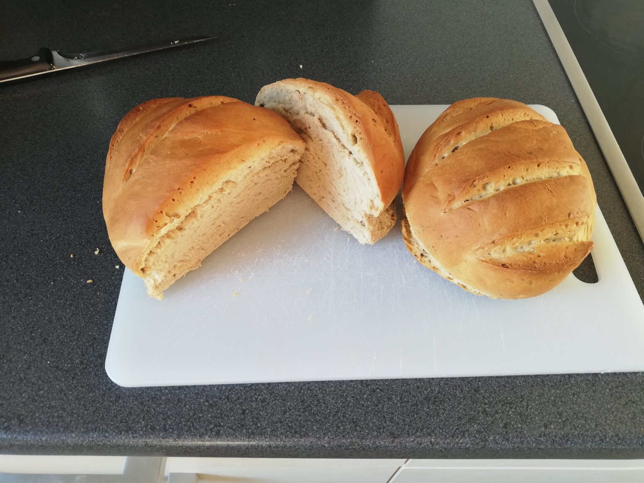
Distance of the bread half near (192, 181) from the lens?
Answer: 352 millimeters
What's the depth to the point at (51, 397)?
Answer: 365 millimeters
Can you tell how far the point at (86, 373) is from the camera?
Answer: 375 millimeters
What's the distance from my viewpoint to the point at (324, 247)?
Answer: 428 millimeters
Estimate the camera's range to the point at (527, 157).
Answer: 364 millimeters
